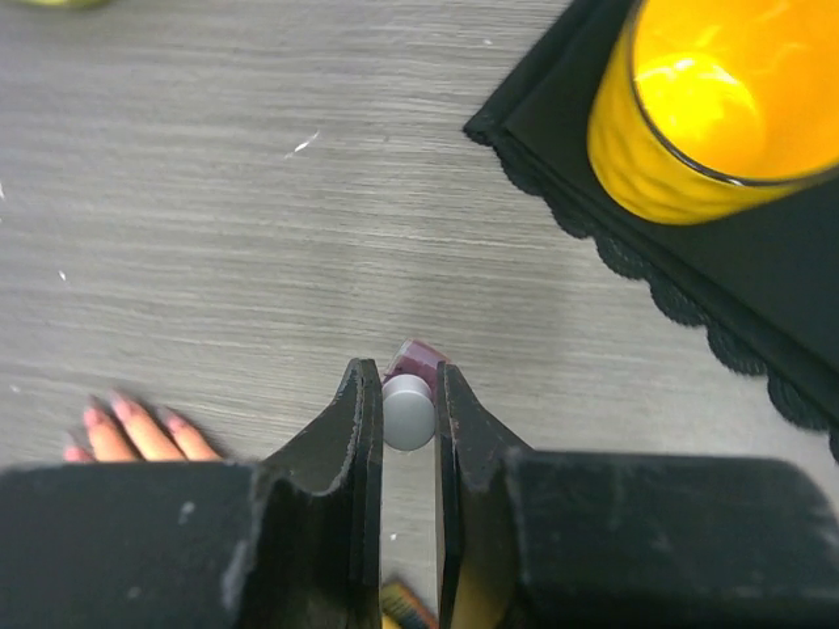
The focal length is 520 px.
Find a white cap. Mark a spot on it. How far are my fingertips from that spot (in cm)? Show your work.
Where the fingertips would meet: at (409, 380), depth: about 14.9 cm
White cap: at (407, 393), depth: about 14.0 cm
Forward = object depth - fingertip depth = 14.0 - 14.9 = -0.9 cm
Right of the fingertips: about 0.0 cm
Down from the fingertips: about 0.3 cm
Straight-line distance = sqrt(forward^2 + right^2 + down^2) = sqrt((-0.9)^2 + 0.0^2 + 0.3^2) = 0.9 cm
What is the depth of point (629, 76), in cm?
17.0
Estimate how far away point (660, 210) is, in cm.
22.2
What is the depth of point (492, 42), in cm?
26.5
